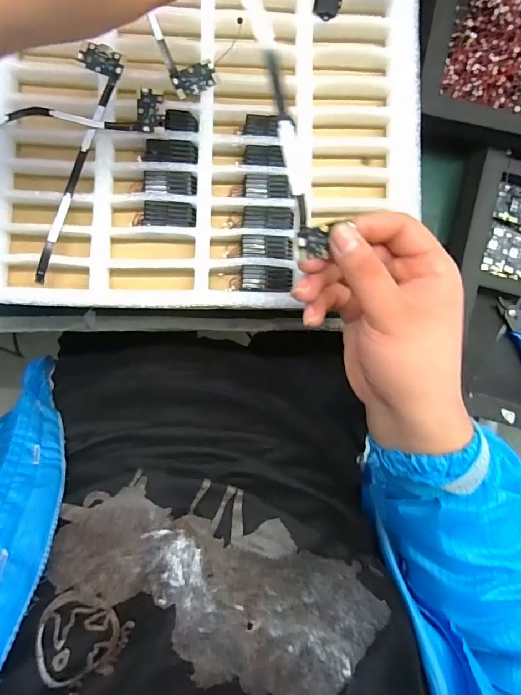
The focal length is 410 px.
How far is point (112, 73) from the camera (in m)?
0.305
